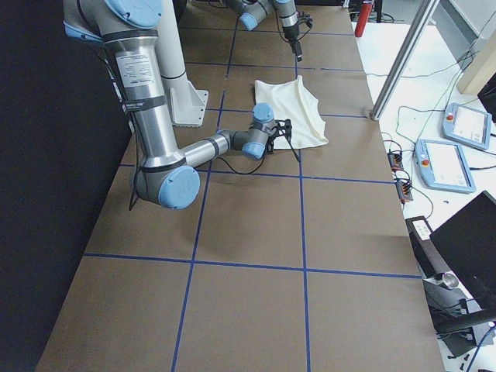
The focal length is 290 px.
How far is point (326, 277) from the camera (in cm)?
98.9
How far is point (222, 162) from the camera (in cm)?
128.2
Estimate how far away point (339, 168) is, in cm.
126.2
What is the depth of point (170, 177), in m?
0.684
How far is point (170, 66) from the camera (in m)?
1.219
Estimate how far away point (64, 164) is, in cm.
96.3
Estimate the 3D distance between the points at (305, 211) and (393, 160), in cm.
57.7
